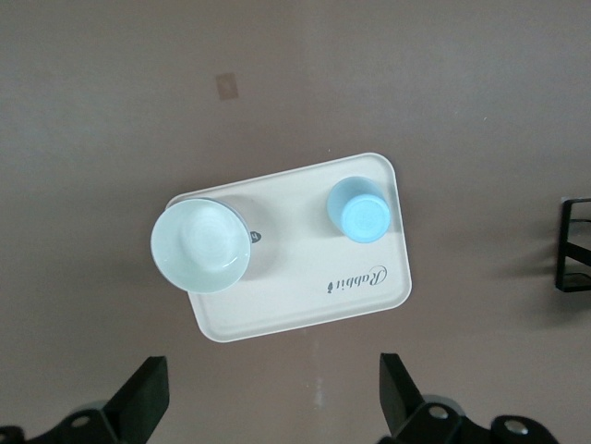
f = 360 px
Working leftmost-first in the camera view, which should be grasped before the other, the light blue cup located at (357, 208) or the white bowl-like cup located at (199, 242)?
The white bowl-like cup.
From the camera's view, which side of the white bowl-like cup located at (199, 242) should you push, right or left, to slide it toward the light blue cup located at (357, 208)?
Left.
